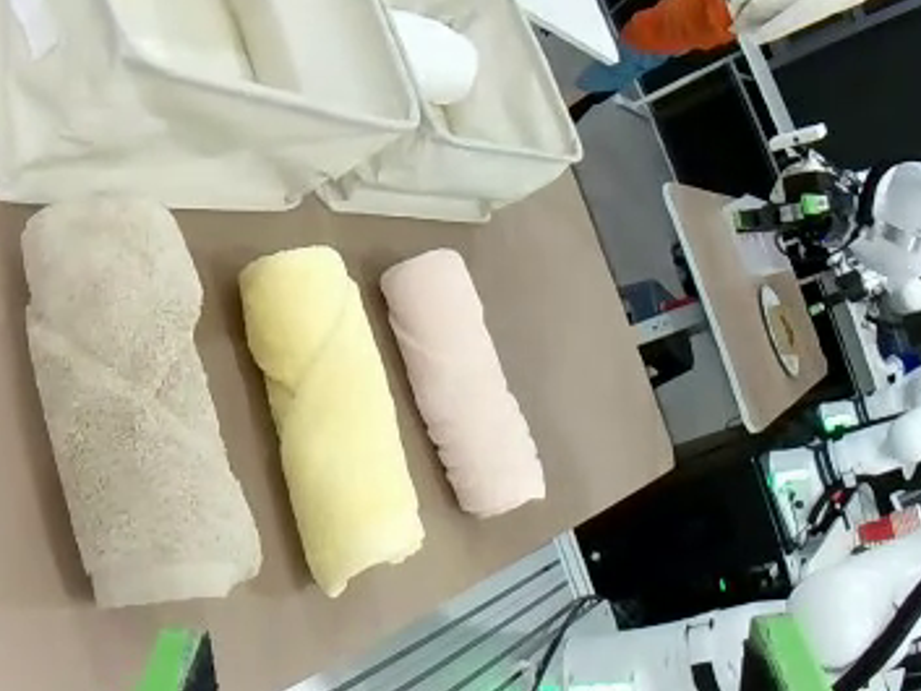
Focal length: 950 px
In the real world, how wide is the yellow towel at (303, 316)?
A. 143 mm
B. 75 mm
B
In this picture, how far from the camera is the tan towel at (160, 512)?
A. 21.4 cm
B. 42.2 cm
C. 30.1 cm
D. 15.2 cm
B
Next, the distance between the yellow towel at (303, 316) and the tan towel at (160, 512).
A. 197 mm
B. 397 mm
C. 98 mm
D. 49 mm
A
